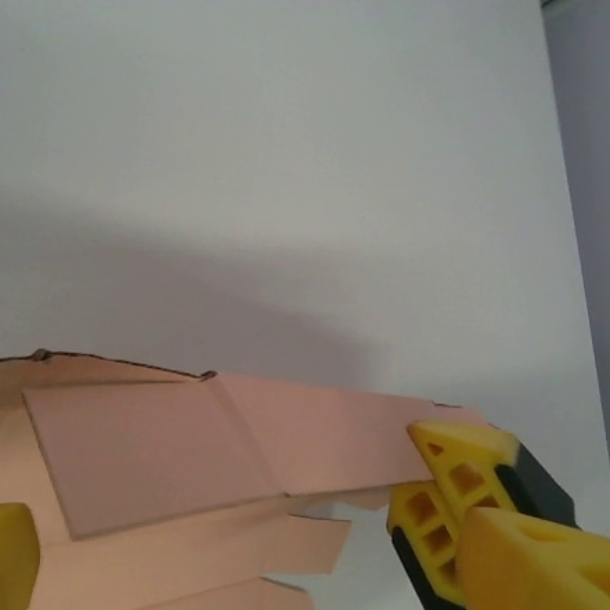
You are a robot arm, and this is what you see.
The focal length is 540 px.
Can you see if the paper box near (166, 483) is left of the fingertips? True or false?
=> true
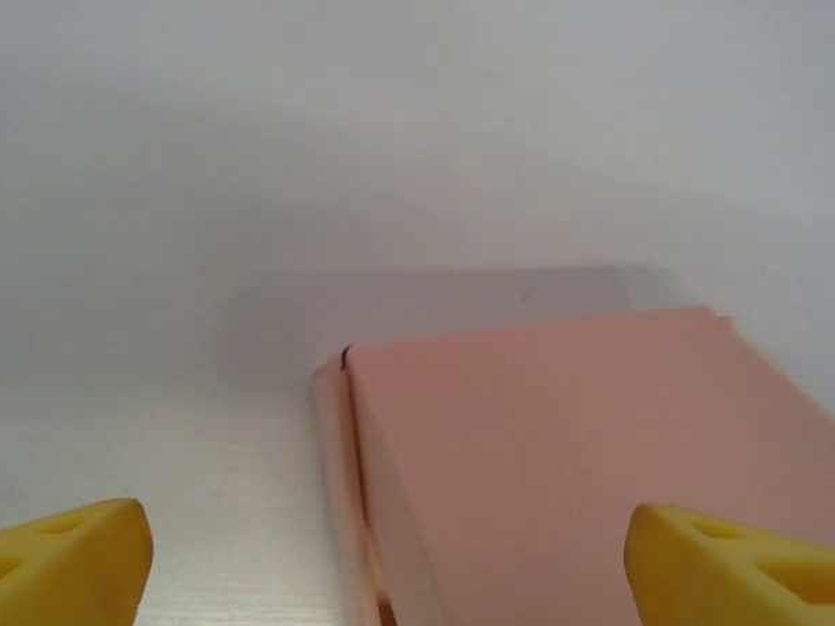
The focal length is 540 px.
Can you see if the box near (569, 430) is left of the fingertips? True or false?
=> false
